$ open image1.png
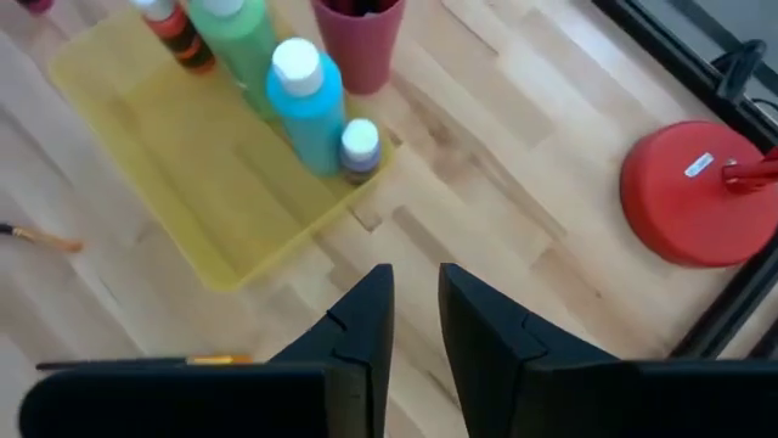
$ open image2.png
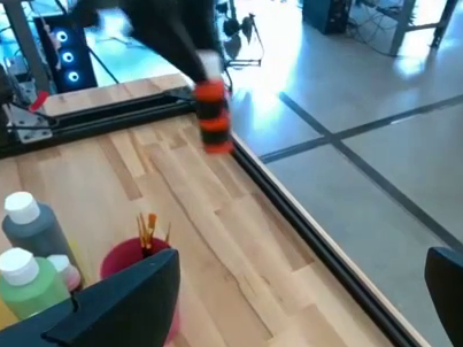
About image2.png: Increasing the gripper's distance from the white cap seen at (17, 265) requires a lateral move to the right.
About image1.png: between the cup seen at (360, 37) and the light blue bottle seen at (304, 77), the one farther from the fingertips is the cup.
